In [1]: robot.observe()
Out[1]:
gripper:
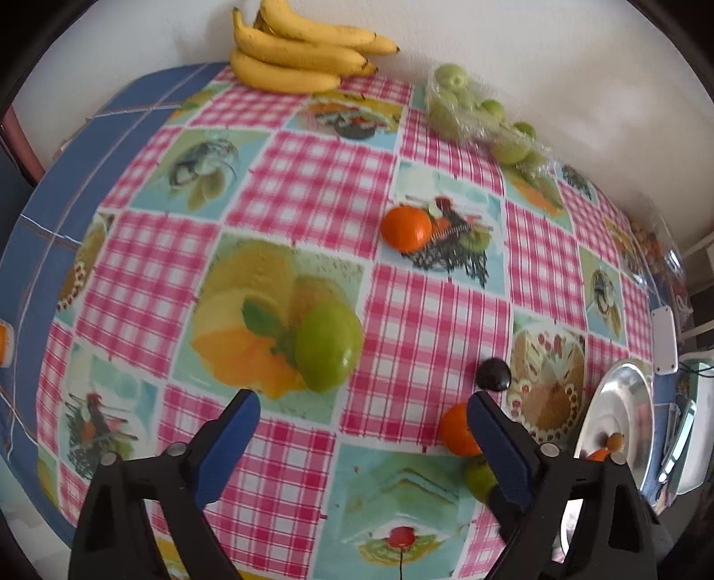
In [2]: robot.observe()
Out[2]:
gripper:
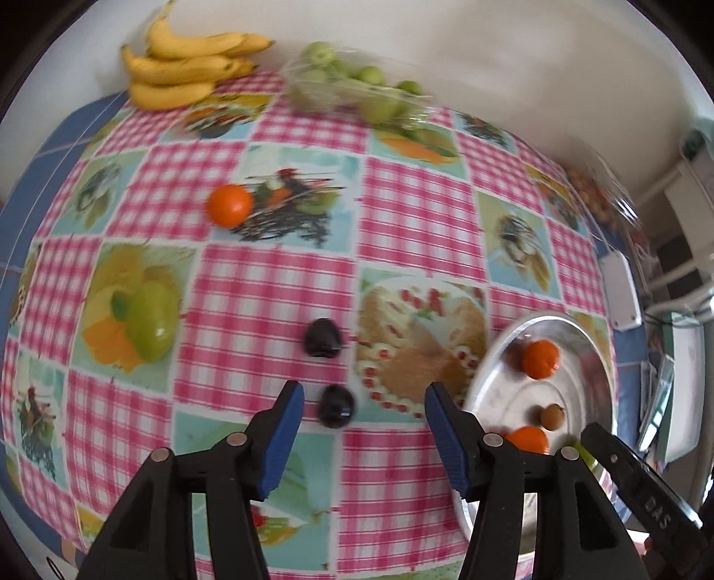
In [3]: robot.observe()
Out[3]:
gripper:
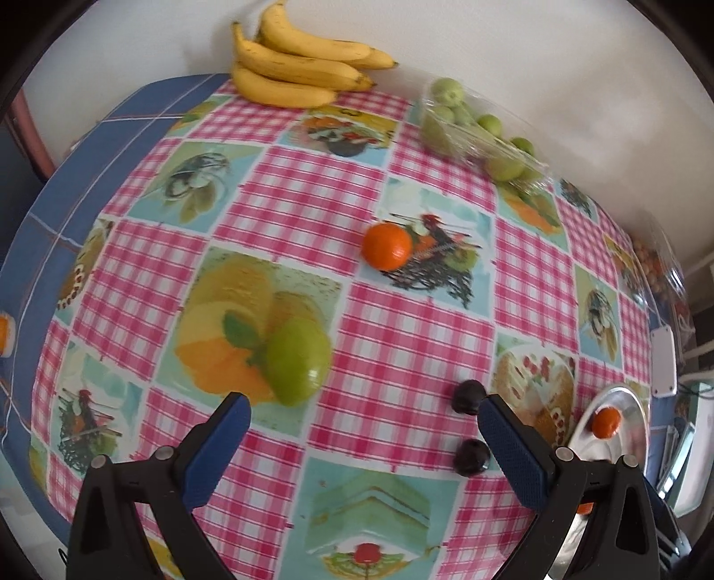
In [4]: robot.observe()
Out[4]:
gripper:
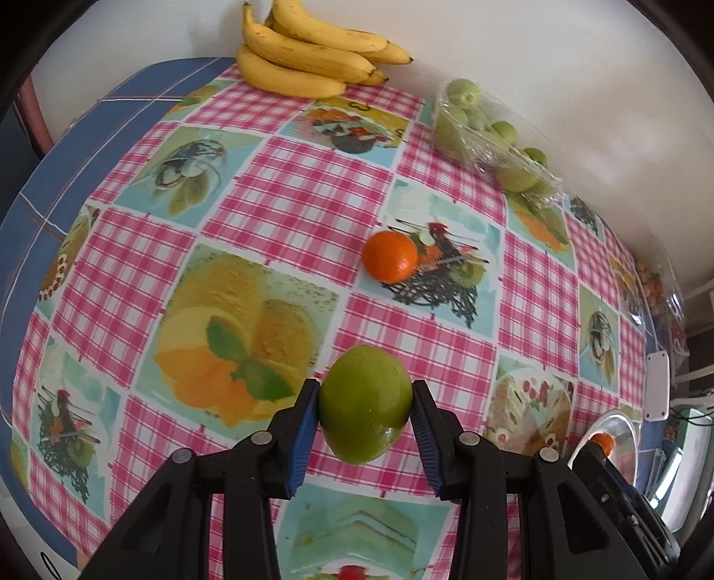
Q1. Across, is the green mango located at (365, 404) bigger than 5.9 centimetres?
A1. no

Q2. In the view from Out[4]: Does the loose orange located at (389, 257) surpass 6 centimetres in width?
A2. no

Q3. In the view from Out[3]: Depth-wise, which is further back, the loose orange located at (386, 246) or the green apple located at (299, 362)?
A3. As for the loose orange located at (386, 246) and the green apple located at (299, 362), the farther away is the loose orange.

